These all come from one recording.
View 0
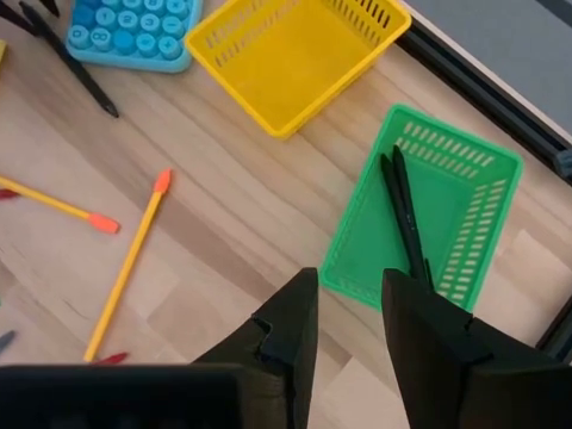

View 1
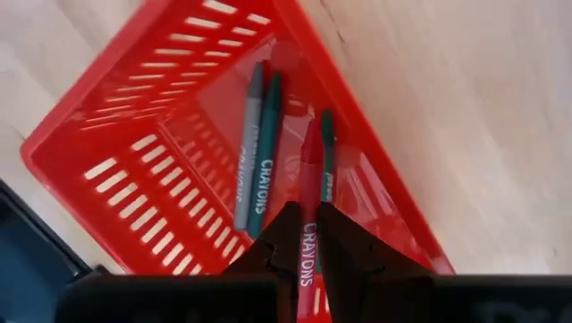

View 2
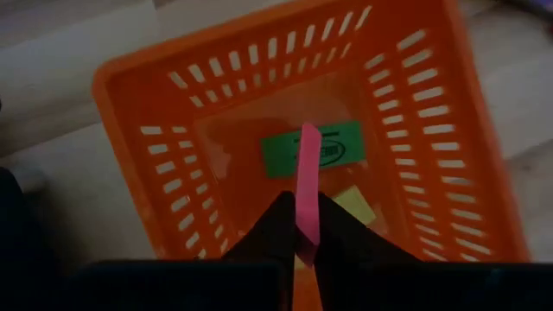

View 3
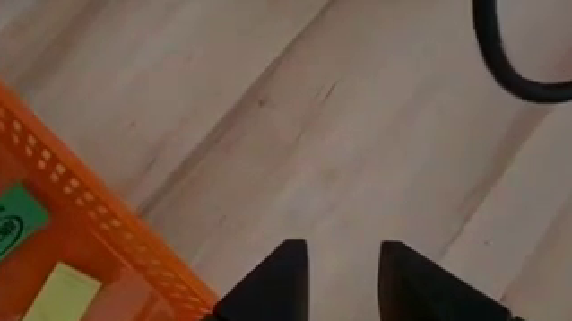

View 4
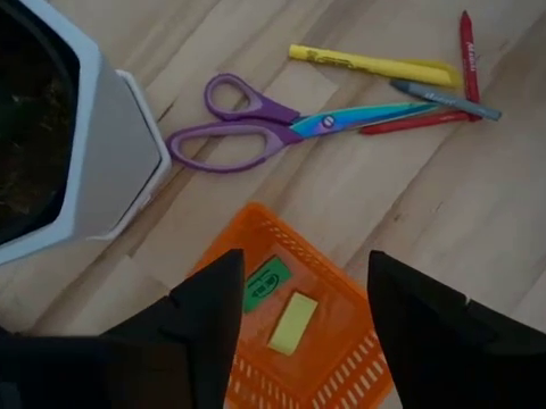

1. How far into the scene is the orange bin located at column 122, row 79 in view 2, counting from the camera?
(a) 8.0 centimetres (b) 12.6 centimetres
(a) 8.0 centimetres
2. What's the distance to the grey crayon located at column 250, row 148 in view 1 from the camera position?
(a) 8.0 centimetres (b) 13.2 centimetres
(b) 13.2 centimetres
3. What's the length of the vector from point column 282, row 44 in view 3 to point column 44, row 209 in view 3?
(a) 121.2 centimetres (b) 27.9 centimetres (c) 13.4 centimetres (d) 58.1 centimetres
(c) 13.4 centimetres
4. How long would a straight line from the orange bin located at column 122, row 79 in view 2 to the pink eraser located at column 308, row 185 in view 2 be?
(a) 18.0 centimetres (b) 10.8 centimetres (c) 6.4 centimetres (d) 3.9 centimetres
(c) 6.4 centimetres
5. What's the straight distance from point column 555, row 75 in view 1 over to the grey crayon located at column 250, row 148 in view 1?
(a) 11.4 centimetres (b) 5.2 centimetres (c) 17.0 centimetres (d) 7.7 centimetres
(a) 11.4 centimetres
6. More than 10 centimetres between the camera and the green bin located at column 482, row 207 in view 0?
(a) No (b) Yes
(b) Yes
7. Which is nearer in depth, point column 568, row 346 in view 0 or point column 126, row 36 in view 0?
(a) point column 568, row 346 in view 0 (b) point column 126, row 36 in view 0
(a) point column 568, row 346 in view 0
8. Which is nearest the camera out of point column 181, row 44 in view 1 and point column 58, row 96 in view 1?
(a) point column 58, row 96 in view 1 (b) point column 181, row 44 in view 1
(b) point column 181, row 44 in view 1
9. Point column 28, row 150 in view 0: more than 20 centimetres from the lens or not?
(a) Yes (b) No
(a) Yes
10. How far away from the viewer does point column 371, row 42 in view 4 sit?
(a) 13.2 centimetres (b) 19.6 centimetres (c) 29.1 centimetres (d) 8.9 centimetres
(c) 29.1 centimetres
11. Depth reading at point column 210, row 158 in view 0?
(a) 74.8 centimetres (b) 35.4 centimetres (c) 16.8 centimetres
(b) 35.4 centimetres
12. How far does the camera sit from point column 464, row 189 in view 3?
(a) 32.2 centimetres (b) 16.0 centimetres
(a) 32.2 centimetres
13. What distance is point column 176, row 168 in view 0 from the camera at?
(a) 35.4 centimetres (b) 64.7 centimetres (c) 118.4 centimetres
(a) 35.4 centimetres
